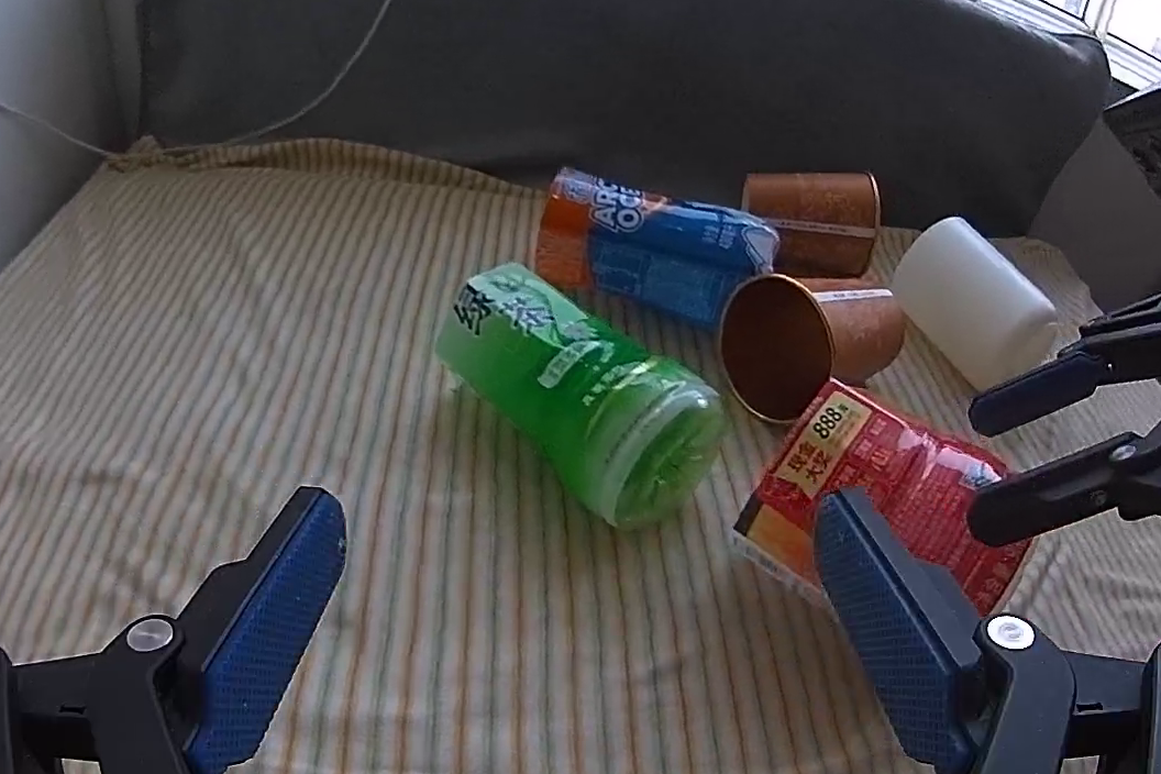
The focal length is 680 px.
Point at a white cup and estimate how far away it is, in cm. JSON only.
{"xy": [979, 296], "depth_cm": 33.5}
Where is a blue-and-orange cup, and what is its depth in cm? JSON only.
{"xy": [654, 246], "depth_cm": 33.8}
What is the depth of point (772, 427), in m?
0.316
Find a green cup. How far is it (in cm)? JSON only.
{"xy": [583, 395], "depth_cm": 23.9}
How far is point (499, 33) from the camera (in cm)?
44.0
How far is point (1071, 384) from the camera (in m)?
0.204
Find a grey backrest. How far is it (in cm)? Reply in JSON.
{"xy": [594, 43], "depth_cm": 44.9}
